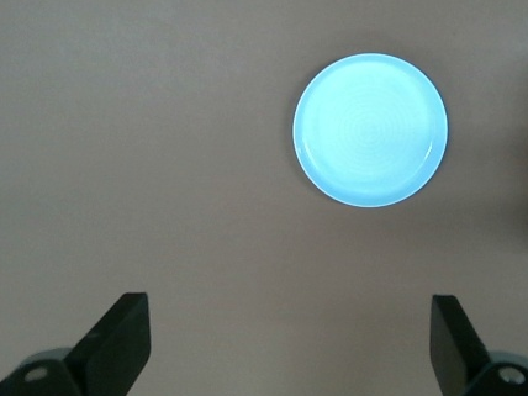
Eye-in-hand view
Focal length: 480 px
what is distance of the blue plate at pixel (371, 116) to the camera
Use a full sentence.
Measured from the camera, the blue plate at pixel (371, 116) is 58.9 centimetres away.
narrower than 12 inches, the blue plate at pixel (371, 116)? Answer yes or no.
yes
